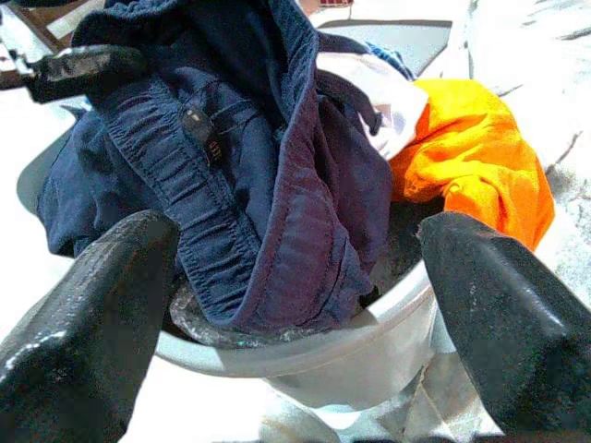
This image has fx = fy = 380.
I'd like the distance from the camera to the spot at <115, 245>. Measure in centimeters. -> The spot at <115, 245> sits about 7.5 cm away.
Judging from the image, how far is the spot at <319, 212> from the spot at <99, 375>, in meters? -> About 0.118 m apart.
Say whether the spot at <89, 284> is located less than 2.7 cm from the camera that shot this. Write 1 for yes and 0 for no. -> 0
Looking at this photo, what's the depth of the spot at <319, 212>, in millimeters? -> That's 167 mm.
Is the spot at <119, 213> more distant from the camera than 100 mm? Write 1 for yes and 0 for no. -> 1
